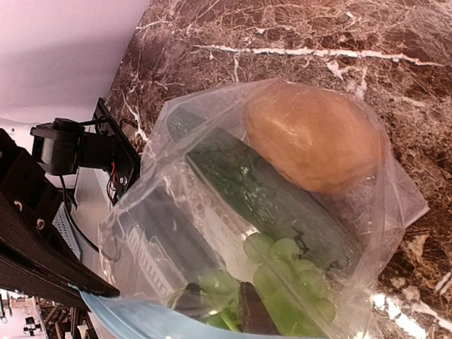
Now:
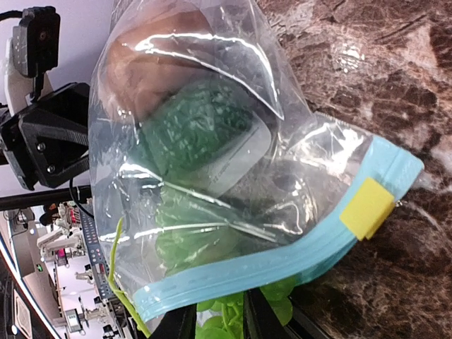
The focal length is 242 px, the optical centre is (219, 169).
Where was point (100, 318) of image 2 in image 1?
[25, 309]
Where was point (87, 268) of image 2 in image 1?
hidden
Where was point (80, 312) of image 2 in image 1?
[5, 298]
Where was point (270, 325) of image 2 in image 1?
on the gripper
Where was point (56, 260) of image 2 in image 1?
out of view
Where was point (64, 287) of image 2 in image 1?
out of view
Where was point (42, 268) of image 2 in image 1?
out of view
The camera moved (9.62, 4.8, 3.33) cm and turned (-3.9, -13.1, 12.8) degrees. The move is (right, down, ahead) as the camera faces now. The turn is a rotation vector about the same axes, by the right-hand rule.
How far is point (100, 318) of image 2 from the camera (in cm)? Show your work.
In image 1: (25, 309)
Lens distortion: too large to triangulate
Depth by eye ≈ 246.2 cm
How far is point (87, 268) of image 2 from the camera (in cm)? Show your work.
In image 1: hidden, so can't triangulate
Depth by eye ≈ 317.0 cm
